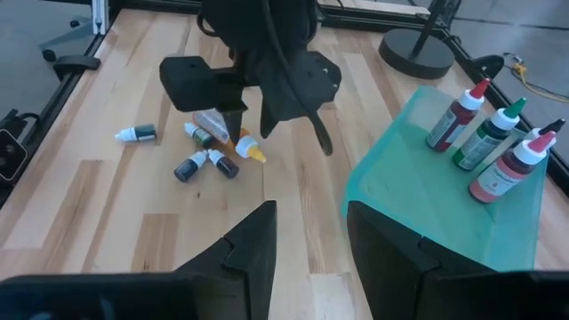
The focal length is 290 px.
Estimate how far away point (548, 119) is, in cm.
208.4
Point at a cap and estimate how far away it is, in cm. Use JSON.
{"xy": [530, 151], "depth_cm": 32.4}
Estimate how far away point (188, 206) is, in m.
0.330
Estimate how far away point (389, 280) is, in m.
0.073
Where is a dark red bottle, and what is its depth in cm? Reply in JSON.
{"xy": [460, 112], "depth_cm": 38.8}
